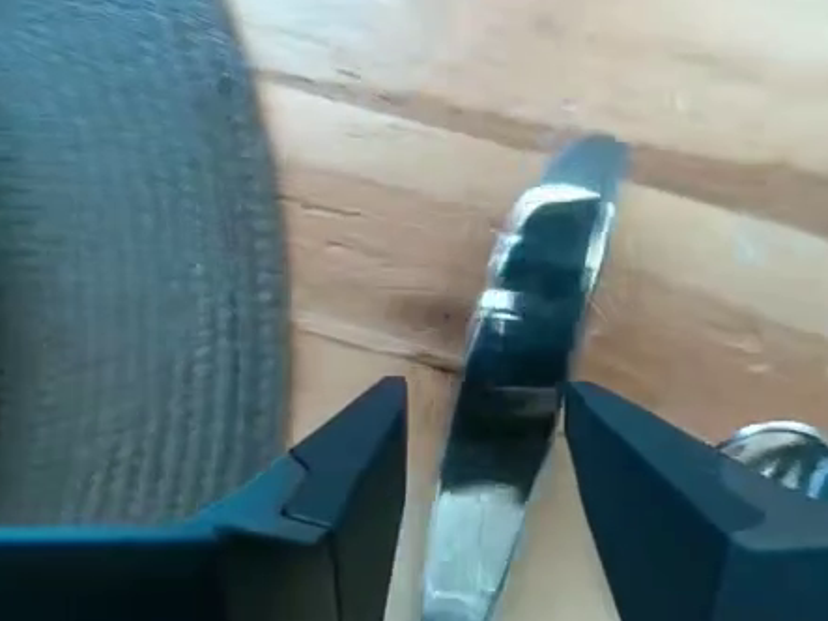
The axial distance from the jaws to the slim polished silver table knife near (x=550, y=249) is 1.1 cm.
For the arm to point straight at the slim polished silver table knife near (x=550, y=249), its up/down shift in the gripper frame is 2.6 cm up.
